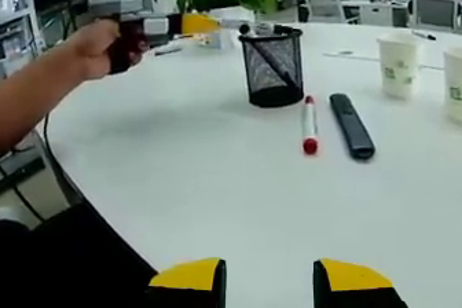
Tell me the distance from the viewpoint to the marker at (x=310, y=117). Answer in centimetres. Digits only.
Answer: 33.1
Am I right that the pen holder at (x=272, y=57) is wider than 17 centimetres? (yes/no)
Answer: no
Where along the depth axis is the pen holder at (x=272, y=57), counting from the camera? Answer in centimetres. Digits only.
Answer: 36.6
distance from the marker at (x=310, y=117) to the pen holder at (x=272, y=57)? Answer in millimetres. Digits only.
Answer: 97
